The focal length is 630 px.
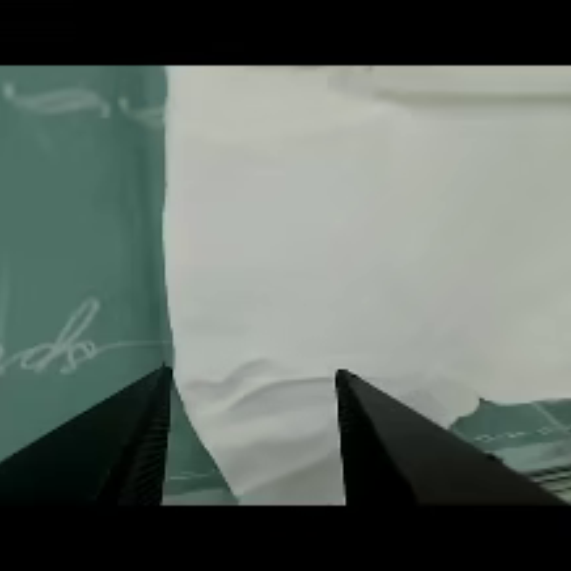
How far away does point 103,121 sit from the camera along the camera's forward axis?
21.0 cm

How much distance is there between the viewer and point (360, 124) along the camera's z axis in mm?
251

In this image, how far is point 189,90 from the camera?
0.216 meters

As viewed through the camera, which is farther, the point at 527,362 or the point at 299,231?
the point at 527,362

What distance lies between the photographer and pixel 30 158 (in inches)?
8.23

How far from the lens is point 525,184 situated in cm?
31.2

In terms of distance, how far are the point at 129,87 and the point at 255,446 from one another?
0.785 feet

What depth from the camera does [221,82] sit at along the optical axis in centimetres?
21.8

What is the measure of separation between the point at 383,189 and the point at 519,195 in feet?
0.271

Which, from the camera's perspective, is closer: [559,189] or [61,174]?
[61,174]

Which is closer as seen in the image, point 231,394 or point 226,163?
point 226,163

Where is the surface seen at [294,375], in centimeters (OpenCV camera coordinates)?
(0.5, 5.0, 34.4)

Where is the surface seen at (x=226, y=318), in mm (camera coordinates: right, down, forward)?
(-28, 15, 296)

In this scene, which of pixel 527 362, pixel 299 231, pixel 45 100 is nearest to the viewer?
pixel 45 100

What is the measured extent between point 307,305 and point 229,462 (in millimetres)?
129

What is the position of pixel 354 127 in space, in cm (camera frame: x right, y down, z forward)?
(2.7, -6.3, 25.1)

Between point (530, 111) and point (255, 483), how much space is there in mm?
274

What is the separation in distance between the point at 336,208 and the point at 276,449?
179 millimetres

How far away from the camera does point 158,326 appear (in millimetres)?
282

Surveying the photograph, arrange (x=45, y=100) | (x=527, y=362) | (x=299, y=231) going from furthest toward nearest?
(x=527, y=362) → (x=299, y=231) → (x=45, y=100)

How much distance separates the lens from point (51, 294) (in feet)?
0.815

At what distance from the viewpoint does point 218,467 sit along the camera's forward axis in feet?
1.252

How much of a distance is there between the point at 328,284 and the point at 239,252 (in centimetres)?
5.5
